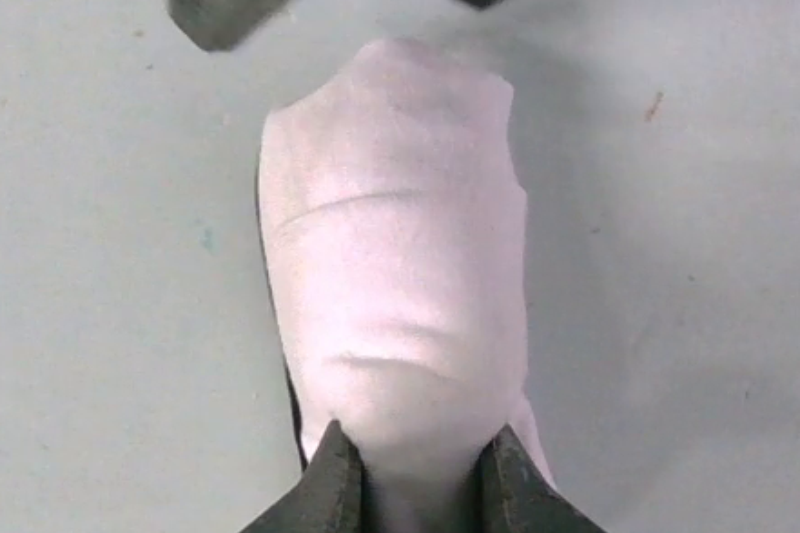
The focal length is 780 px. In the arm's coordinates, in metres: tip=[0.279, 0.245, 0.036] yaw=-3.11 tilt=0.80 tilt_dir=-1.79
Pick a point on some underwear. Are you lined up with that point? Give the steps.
Underwear: pixel (401, 292)
Where the gripper would land, going straight down: (402, 414)
Error right in the image ≈ -0.010 m
Error up in the image ≈ 0.028 m
Image right, in the arm's axes = (cos(yaw), sin(yaw)) = (cos(-3.11), sin(-3.11)) = (-1.000, -0.032)
Image up, in the arm's axes = (-sin(yaw), cos(yaw)) = (0.032, -1.000)
Move = error right · image right + error up · image up = -0.010 · (-1.000, -0.032) + 0.028 · (0.032, -1.000) = (0.011, -0.028) m
New position = tip + move = (0.279, 0.245) + (0.011, -0.028) = (0.290, 0.217) m
Length of the move = √(0.011² + (-0.028)²) = 0.030 m
Lined up (within 0.02 m)? 0.030 ≥ 0.02, so no
